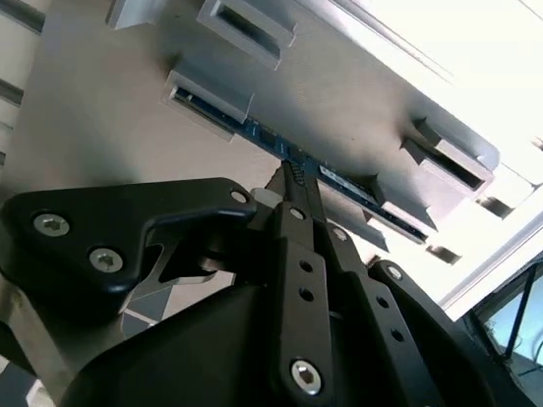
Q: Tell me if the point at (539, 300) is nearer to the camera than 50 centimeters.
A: No
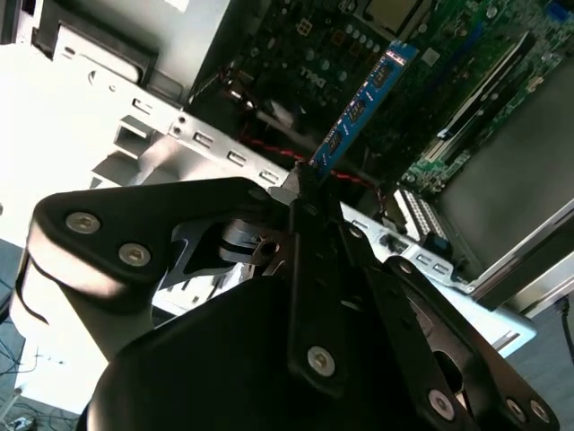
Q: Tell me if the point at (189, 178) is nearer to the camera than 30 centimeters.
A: No
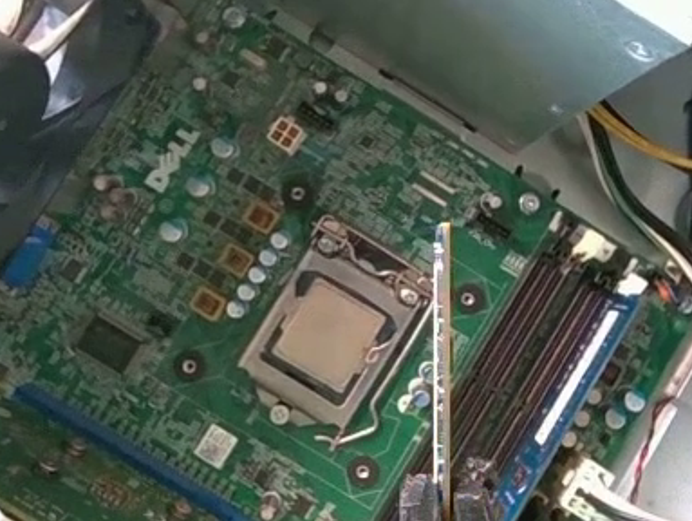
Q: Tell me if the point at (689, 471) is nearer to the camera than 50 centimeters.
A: Yes
